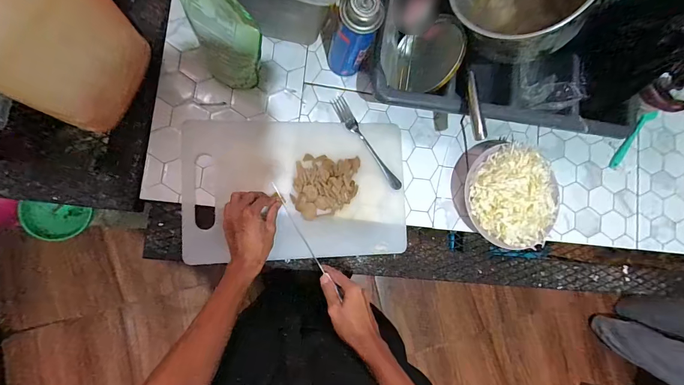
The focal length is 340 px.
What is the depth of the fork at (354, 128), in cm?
64.3
